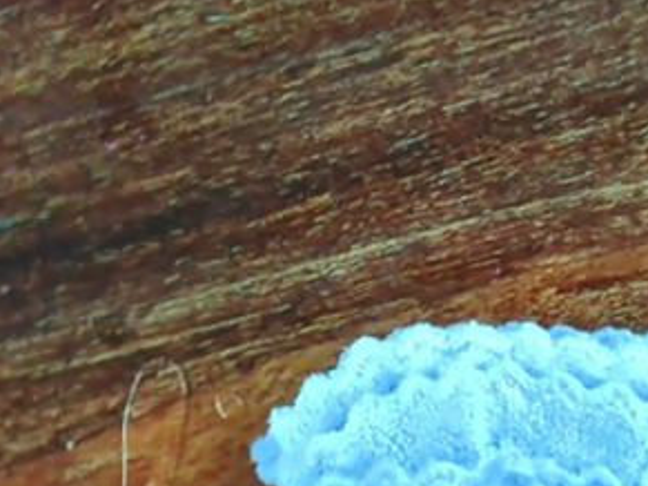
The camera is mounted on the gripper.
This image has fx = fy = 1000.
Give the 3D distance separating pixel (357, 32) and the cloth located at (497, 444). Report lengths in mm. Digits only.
140
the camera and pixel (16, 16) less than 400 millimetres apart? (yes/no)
yes
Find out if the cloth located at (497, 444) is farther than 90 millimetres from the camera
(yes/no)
yes
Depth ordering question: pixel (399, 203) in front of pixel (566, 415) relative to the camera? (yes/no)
no
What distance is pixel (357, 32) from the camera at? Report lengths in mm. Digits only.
283
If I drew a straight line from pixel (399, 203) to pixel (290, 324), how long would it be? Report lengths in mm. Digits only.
45
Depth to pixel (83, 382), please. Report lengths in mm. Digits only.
287
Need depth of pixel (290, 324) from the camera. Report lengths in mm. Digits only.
283
